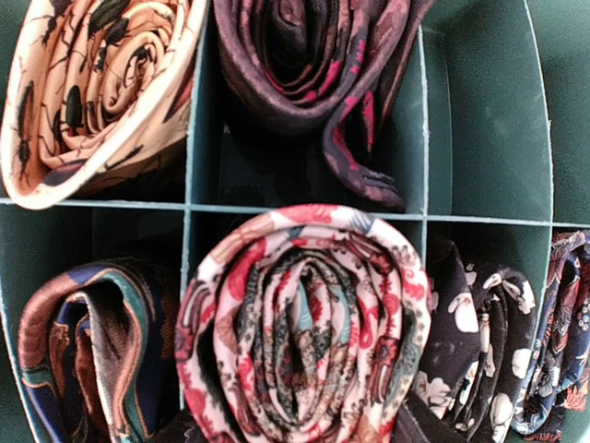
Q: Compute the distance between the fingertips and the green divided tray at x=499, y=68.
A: about 6.0 in
